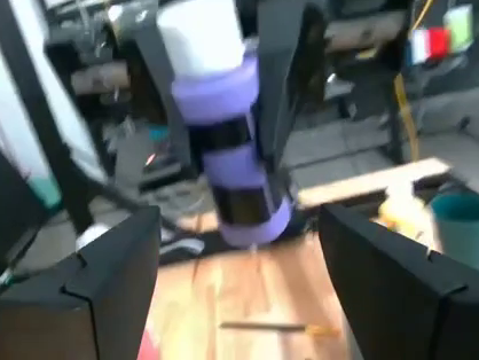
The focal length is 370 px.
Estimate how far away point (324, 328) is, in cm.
51.0
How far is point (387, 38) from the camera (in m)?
0.183
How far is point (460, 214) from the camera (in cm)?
53.8
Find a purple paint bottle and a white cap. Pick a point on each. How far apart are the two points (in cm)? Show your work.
Purple paint bottle: at (216, 90), depth ≈ 12.3 cm
White cap: at (199, 29), depth ≈ 11.8 cm
Difference across the image ≈ 1.9 cm
Depth difference = 12.3 - 11.8 = 0.5 cm
Distance = √(difference across the image² + depth difference²) = √(1.9² + 0.5²) = 2.0 cm
